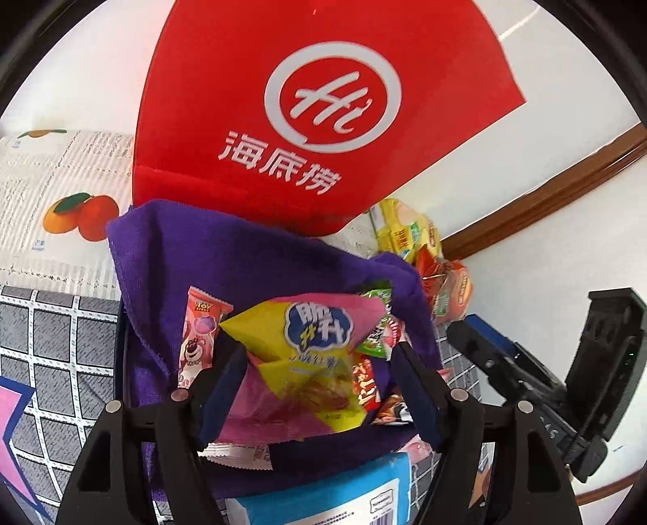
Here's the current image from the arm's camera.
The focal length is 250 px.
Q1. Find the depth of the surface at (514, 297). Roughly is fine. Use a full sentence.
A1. The camera's distance to the surface at (514, 297) comes out to 49 centimeters.

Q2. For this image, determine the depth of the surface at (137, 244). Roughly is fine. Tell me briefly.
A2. The depth of the surface at (137, 244) is 13 centimeters.

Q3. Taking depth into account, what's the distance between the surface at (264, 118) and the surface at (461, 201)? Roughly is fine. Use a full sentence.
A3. The direct distance between the surface at (264, 118) and the surface at (461, 201) works out to 47 centimeters.

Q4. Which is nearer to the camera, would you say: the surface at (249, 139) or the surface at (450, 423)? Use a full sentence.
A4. Out of the surface at (249, 139) and the surface at (450, 423), closest to the camera is the surface at (450, 423).

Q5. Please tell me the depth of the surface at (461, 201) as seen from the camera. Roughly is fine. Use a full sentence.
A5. The surface at (461, 201) appears at a camera distance of 45 centimeters.

